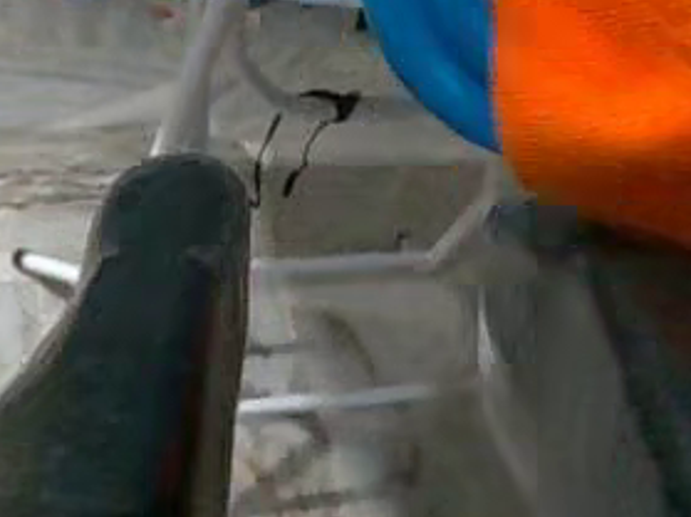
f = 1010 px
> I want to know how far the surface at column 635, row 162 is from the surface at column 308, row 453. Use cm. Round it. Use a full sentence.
Measured in 3D, the distance from the surface at column 635, row 162 to the surface at column 308, row 453 is 103 centimetres.
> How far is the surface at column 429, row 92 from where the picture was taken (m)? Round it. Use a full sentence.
The range from the camera to the surface at column 429, row 92 is 0.09 metres.
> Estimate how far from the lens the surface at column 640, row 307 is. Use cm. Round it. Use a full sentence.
The z-distance from the camera to the surface at column 640, row 307 is 8 centimetres.
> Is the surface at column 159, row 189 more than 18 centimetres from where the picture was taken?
no
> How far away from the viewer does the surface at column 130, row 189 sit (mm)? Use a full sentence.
The surface at column 130, row 189 has a depth from the camera of 92 millimetres.
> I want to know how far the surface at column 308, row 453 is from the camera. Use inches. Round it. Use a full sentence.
From the lens, the surface at column 308, row 453 is about 43 inches away.
